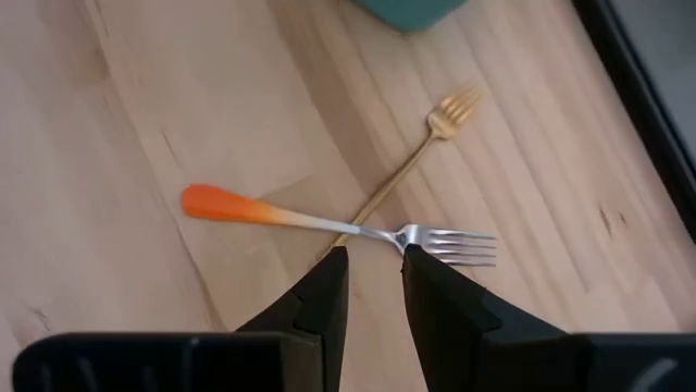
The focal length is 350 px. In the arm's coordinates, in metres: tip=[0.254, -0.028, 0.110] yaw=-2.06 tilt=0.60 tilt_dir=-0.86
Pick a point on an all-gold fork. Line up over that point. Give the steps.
All-gold fork: at (419, 152)
Going straight down, the gripper lands at: (314, 263)
Error right in the picture ≈ 0.076 m
Error up in the picture ≈ 0.080 m
Picture right, in the arm's axes = (cos(yaw), sin(yaw)) = (cos(-2.06), sin(-2.06)) = (-0.470, -0.883)
Picture up, in the arm's axes = (-sin(yaw), cos(yaw)) = (0.883, -0.470)
Move = error right × picture right + error up × picture up = 0.076 × (-0.470, -0.883) + 0.080 × (0.883, -0.470) = (0.035, -0.105) m
Goal = tip + move = (0.254, -0.028) + (0.035, -0.105) = (0.289, -0.133) m
Length of the move = √(0.035² + (-0.105)²) = 0.111 m
Lined up to begin with (within 0.02 m)? 0.111 ≥ 0.02, so no
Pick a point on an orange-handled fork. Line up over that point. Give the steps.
Orange-handled fork: at (319, 223)
Going straight down, the gripper lands at: (314, 263)
Error right in the picture ≈ 0.002 m
Error up in the picture ≈ 0.025 m
Picture right, in the arm's axes = (cos(yaw), sin(yaw)) = (cos(-2.06), sin(-2.06)) = (-0.470, -0.883)
Picture up, in the arm's axes = (-sin(yaw), cos(yaw)) = (0.883, -0.470)
Move = error right × picture right + error up × picture up = 0.002 × (-0.470, -0.883) + 0.025 × (0.883, -0.470) = (0.021, -0.014) m
Goal = tip + move = (0.254, -0.028) + (0.021, -0.014) = (0.275, -0.042) m
Length of the move = √(0.021² + (-0.014)²) = 0.025 m
Lined up to begin with (within 0.02 m)? 0.025 ≥ 0.02, so no
